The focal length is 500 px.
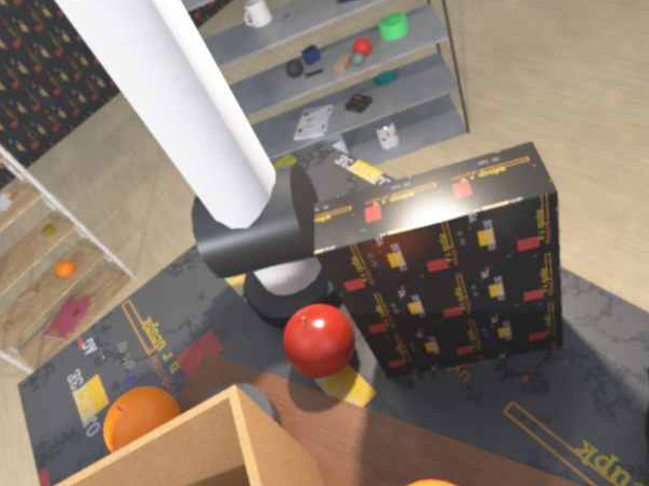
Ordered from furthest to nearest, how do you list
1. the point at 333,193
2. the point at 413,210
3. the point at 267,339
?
the point at 333,193
the point at 267,339
the point at 413,210

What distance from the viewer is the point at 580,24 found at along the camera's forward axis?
7.074 feet

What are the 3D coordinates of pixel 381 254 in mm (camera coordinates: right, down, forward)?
(45, 9, 386)

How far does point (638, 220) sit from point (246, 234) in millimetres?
1348

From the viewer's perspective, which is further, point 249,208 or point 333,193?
point 333,193

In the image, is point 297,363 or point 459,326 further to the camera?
point 297,363

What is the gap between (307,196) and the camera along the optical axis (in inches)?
22.56

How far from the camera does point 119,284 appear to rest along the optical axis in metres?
2.109

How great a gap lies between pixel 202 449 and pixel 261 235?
21.6 cm

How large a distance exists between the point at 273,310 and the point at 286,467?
232 millimetres

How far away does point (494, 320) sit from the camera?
17.91 inches

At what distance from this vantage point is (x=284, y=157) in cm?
223.7

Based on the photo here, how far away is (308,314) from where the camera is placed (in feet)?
1.759

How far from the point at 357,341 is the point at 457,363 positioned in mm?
121

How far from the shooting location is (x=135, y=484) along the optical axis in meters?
0.413

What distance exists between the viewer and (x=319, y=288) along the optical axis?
606 millimetres

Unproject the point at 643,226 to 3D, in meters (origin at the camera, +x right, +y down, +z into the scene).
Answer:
(0.913, -0.047, 1.420)

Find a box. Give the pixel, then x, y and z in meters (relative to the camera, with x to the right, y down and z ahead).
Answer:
(449, 262), at (0.099, 0.015, 0.394)
